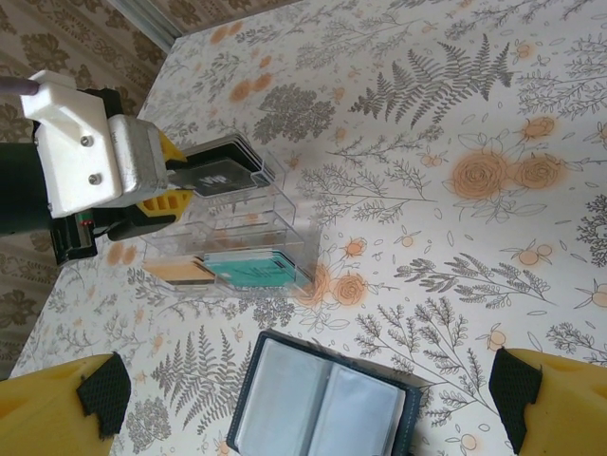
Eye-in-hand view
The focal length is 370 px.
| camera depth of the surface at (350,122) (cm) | 40 |
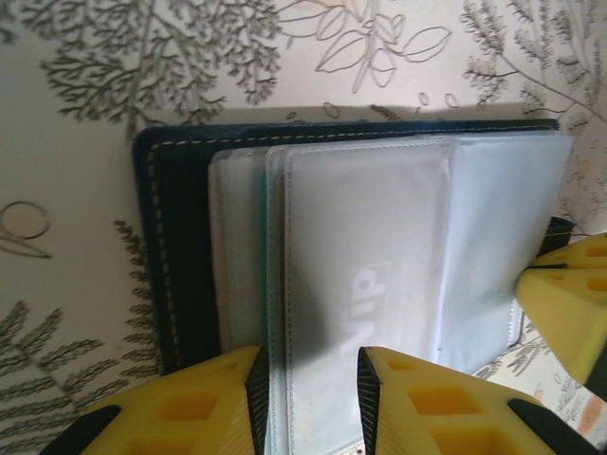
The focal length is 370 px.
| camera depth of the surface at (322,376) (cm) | 10 |
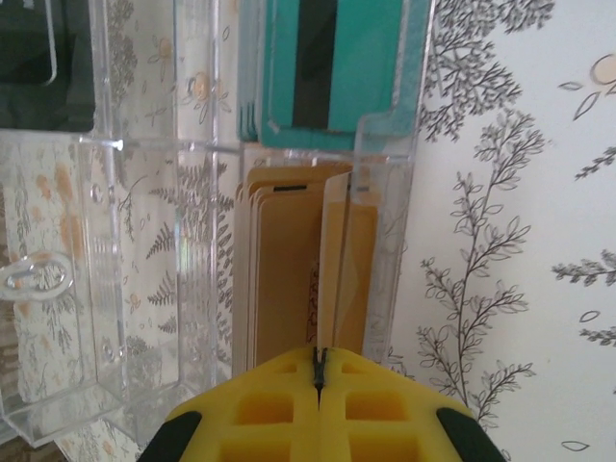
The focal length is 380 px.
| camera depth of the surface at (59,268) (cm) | 33 |
